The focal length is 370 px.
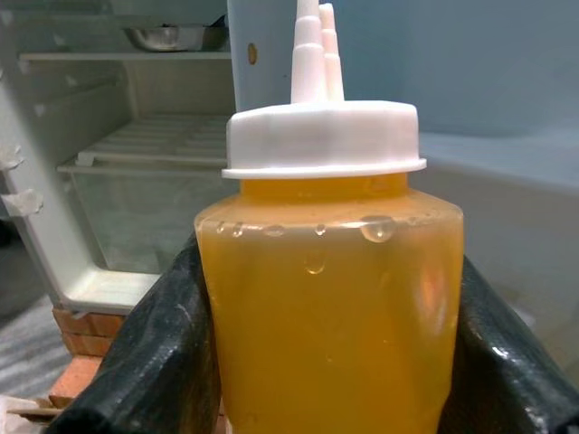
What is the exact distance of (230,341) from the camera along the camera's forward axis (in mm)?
65

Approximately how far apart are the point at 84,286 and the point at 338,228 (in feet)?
2.50

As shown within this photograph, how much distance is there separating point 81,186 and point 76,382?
407 mm

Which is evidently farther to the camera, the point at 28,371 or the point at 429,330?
the point at 28,371

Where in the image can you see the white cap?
(324, 135)

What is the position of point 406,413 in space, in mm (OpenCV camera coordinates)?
(21, 34, 61)

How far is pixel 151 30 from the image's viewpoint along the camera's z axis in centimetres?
49.0

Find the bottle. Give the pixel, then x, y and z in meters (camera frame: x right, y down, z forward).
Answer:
[329,298], at (0.007, 0.013, 0.058)

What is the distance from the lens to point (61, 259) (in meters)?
0.65

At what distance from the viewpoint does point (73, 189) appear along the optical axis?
2.111ft

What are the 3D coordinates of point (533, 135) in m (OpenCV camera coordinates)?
(0.160, -0.052, 0.229)

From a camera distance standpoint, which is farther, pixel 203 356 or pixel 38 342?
pixel 38 342

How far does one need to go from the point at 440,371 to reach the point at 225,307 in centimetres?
3.8

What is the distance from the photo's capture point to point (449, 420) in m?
0.06

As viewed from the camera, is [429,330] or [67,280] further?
[67,280]

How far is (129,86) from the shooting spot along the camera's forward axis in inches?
30.88

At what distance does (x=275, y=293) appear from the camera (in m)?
0.06

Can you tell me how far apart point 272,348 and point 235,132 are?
39 millimetres

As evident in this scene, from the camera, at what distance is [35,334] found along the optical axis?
930 millimetres
